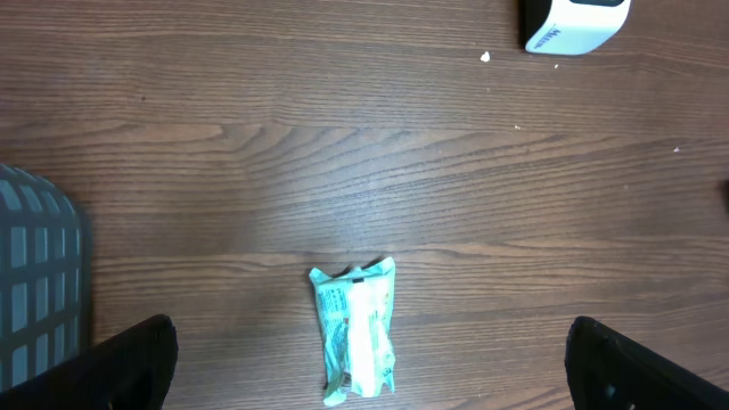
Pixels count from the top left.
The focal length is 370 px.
Query: Measure the sideways offset of the packet at <355, 295> from the jaws. Reply in plain English.
Result: Approximately 9 millimetres left.
Query: How far in front of the end effector tip, along its axis, is the packet at <355, 295>? Reply in plain English.
Result: 191 millimetres ahead.
